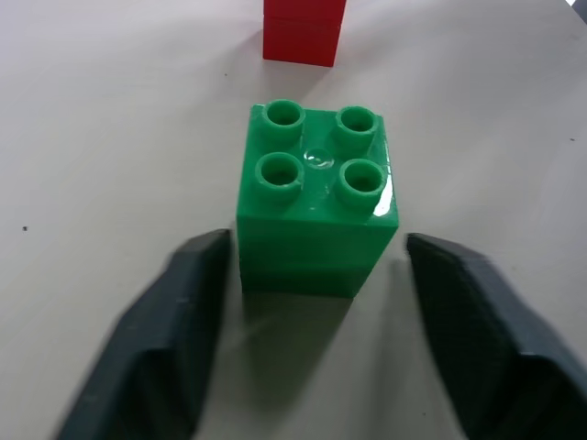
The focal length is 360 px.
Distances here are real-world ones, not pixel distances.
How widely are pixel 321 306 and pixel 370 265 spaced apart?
21mm

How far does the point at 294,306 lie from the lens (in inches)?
3.86

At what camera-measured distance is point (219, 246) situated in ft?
0.30

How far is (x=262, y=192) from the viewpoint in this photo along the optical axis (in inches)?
2.84

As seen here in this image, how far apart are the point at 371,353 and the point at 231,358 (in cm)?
3.6

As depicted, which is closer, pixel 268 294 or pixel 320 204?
pixel 320 204

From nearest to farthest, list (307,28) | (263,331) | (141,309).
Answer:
1. (141,309)
2. (263,331)
3. (307,28)

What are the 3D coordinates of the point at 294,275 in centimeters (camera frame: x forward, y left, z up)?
(9.3, 0.0, -1.4)

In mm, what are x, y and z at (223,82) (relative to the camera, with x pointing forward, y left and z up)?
(156, 30, 60)

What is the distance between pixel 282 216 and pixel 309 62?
0.12m

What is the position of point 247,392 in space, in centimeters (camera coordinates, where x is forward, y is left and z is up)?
(8.7, 1.1, -4.1)

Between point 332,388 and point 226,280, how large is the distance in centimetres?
3.9

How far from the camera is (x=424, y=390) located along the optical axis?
87 millimetres

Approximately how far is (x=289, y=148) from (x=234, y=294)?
0.04 m

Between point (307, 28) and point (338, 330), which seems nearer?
point (338, 330)

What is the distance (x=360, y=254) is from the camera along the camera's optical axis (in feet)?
0.27

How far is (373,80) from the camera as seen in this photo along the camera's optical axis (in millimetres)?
160

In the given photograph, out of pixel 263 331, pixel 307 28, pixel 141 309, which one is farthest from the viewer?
pixel 307 28

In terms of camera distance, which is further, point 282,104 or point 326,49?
point 326,49

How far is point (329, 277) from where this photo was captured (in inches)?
3.64

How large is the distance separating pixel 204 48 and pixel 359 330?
0.478 ft

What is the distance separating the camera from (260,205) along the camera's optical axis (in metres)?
0.07

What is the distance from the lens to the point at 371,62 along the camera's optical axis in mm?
167
